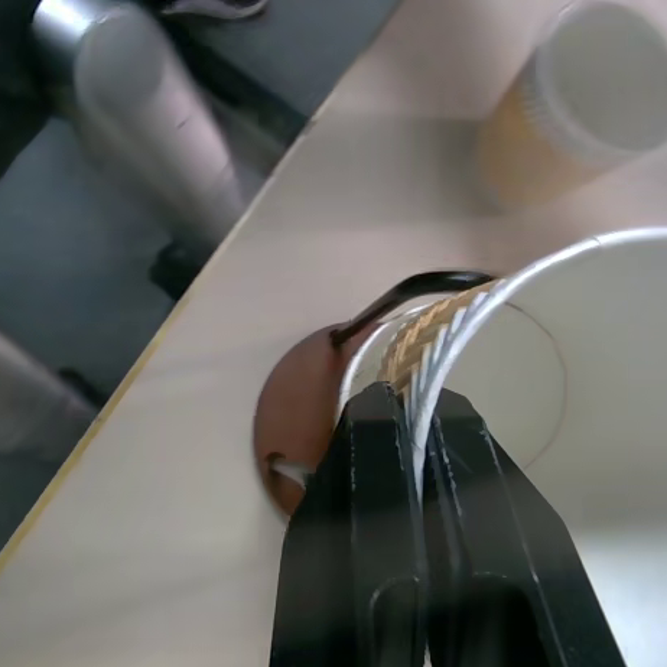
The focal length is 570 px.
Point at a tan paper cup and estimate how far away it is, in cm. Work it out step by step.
Pixel: (539, 137)
Edges: (541, 41), (604, 171)
Apparent size = √((604 − 541)² + (171 − 41)²) = 144 px
Actual size ≈ 6.1 cm
Distance from the camera = focal length × actual size ÷ apparent size = 570 × 6.1 ÷ 144 = 24.1 cm
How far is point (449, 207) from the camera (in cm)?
30.6
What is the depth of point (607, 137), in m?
0.240
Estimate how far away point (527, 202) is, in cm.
30.1
